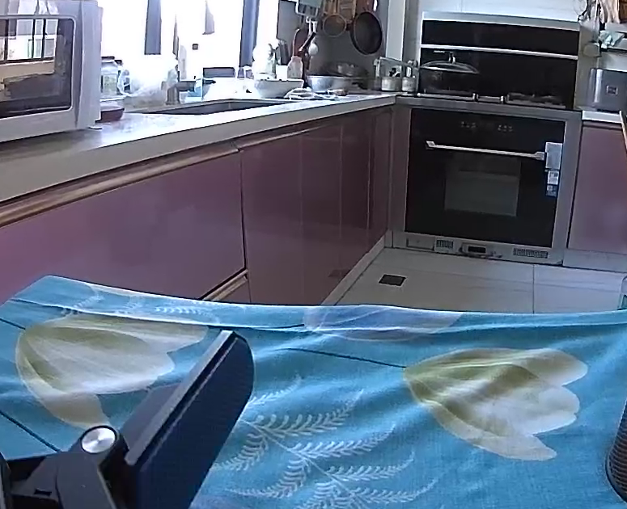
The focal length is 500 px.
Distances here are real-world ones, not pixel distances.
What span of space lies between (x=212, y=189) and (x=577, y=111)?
5.972ft

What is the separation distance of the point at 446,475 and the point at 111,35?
1749mm

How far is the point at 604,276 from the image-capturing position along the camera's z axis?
2.161m

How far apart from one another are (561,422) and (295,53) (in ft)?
7.657

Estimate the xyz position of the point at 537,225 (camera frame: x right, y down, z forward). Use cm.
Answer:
(111.0, -13.6, 230.1)

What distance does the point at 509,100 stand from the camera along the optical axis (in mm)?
2209

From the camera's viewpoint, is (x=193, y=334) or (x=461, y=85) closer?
(x=193, y=334)

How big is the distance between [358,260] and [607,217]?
1246 mm

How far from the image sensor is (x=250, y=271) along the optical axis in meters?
1.321

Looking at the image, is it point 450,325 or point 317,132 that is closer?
point 450,325

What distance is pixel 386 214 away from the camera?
2.594 meters

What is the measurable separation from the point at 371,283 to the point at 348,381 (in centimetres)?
190.8

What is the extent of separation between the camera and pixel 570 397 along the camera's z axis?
0.985ft

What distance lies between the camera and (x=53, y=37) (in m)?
0.772

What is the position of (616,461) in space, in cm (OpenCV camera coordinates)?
(15.6, 12.2, 22.1)

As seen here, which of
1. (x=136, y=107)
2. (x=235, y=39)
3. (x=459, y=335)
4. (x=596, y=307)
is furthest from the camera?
(x=235, y=39)

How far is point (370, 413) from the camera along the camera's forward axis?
307 mm

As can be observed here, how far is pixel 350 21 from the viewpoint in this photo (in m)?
2.720

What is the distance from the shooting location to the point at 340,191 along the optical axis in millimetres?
1908

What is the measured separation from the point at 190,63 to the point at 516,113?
1504mm

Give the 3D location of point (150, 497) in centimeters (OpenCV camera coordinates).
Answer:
(-3.1, 4.2, 7.7)

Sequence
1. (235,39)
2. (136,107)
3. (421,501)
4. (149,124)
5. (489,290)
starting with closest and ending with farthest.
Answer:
(421,501), (149,124), (136,107), (489,290), (235,39)

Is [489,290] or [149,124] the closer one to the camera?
[149,124]
